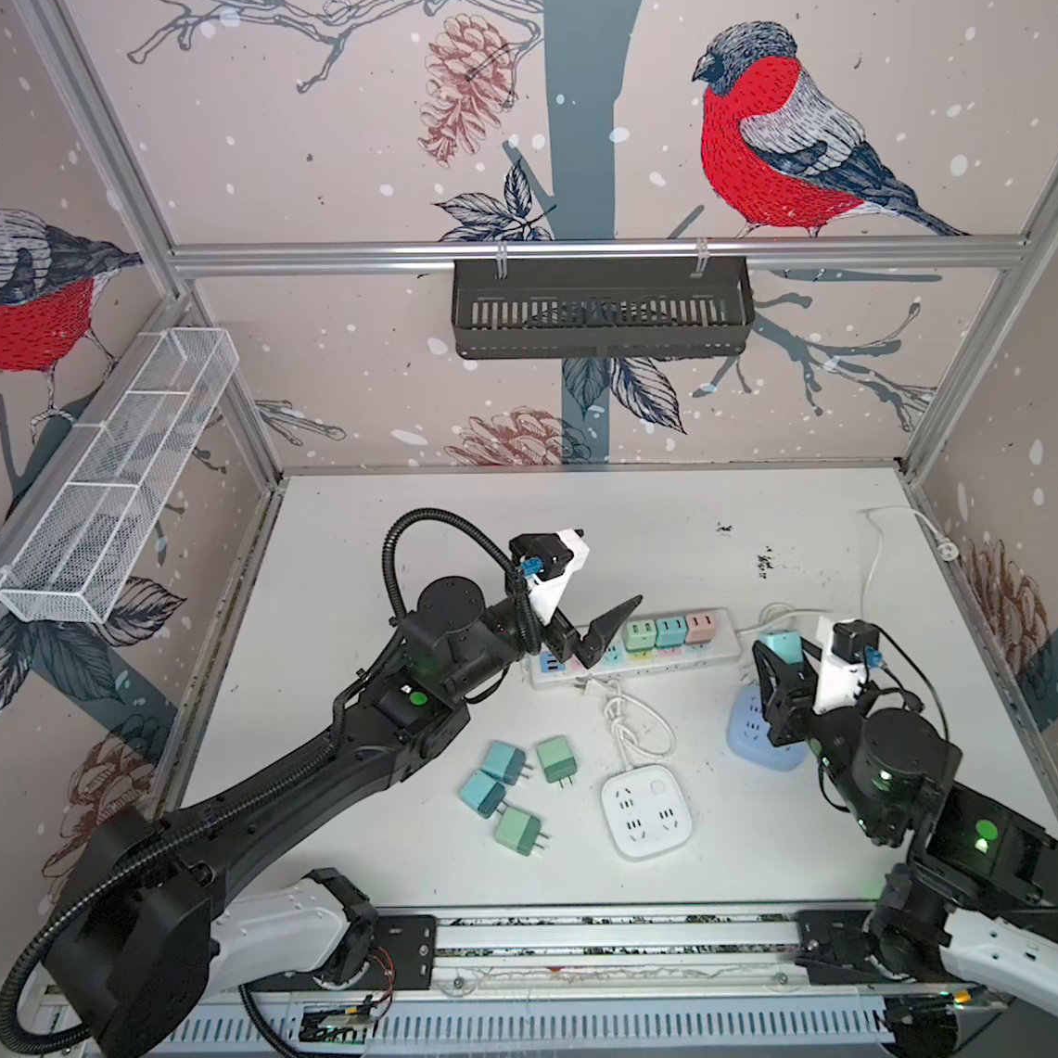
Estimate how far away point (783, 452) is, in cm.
126.2
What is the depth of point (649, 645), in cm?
94.6
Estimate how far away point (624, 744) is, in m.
0.892
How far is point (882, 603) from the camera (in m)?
1.044
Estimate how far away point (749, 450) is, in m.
1.257
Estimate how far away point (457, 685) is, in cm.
61.5
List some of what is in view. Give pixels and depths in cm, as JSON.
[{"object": "teal charger plug", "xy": [484, 794], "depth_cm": 84.1}, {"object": "white power strip cable", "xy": [949, 552], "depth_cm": 114.4}, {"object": "teal charger plug", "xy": [505, 761], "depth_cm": 87.1}, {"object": "white cube socket cable", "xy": [636, 723], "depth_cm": 92.4}, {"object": "white square socket cube", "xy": [646, 809], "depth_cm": 82.4}]
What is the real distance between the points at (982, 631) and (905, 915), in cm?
57.6
